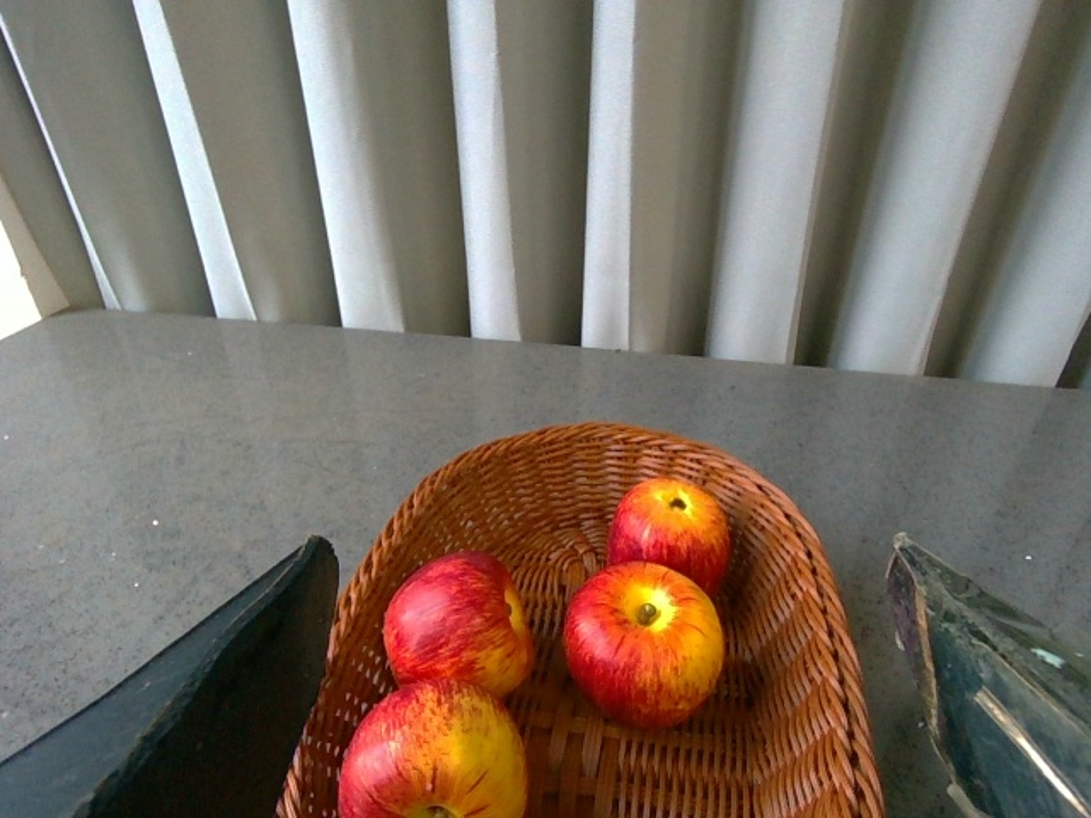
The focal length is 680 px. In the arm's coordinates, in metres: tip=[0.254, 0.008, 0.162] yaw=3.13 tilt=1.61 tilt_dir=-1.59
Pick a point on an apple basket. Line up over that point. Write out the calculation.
Apple basket: pixel (778, 745)
Spot straight below the gripper: below the picture
Gap right in the picture ≈ 0.103 m
Gap up in the picture ≈ 0.121 m
Picture right, in the arm's axes = (cos(yaw), sin(yaw)) = (cos(3.13), sin(3.13)) = (-1.000, 0.012)
Picture up, in the arm's axes = (-sin(yaw), cos(yaw)) = (-0.012, -1.000)
Move = gap right * picture right + gap up * picture up = 0.103 * (-1.000, 0.012) + 0.121 * (-0.012, -1.000) = (-0.104, -0.120) m
Target = tip + move = (0.254, 0.008) + (-0.104, -0.120) = (0.150, -0.112) m
Length of the move = sqrt((-0.104)^2 + (-0.120)^2) = 0.159 m
Already lined up (within 0.02 m)? 0.159 >= 0.02, so no
